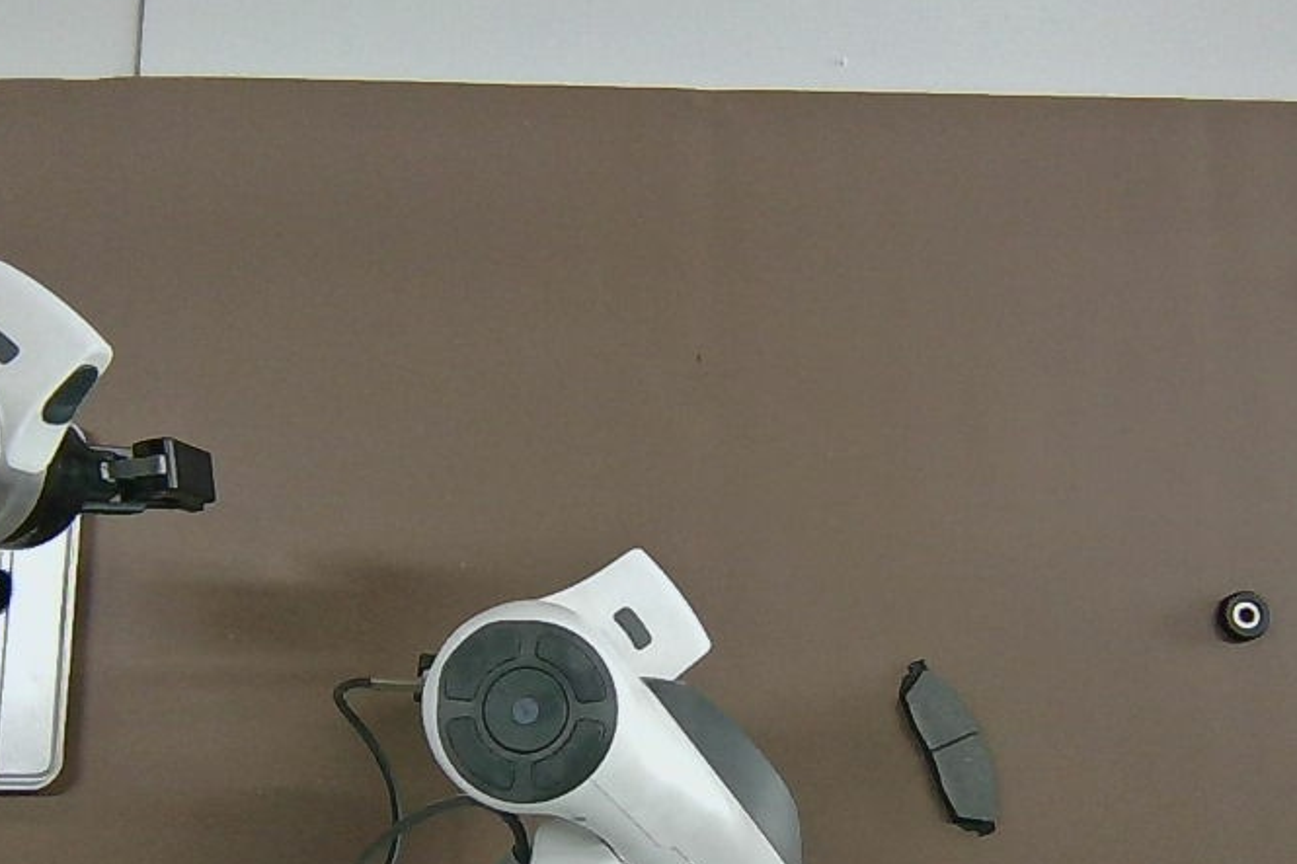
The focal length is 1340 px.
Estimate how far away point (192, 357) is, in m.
0.894
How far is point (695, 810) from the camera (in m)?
0.534
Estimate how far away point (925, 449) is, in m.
0.895
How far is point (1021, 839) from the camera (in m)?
0.860
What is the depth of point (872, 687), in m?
0.876
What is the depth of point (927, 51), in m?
0.937
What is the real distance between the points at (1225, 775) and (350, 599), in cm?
58.2
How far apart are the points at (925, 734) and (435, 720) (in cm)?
43.1
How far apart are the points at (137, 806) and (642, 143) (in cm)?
55.7
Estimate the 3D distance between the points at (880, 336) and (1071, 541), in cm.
18.8
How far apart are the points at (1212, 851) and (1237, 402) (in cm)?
29.9
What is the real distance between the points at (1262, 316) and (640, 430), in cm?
43.0
